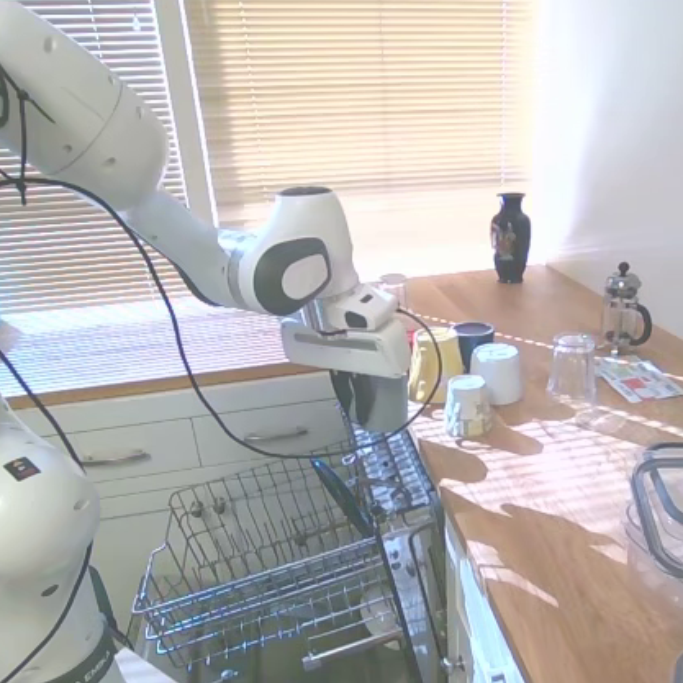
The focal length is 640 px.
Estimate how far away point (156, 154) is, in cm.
57.7
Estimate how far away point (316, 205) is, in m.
0.763
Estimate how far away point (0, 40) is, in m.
0.474
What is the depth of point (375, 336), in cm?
82.3
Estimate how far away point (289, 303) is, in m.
0.739
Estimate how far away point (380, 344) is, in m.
0.831
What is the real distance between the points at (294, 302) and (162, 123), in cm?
23.2
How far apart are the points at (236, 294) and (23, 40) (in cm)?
32.2
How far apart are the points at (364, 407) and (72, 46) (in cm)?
56.4
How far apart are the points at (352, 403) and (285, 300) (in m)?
0.254
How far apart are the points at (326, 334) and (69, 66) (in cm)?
43.2
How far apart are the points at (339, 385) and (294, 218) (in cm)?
27.0
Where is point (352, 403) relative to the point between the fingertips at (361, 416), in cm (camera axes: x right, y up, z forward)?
-1.1, 2.0, -1.6
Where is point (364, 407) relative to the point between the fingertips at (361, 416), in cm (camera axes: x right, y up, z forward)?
0.6, 1.6, -2.5
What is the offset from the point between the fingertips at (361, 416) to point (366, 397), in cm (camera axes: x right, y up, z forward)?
0.9, 3.1, -2.9
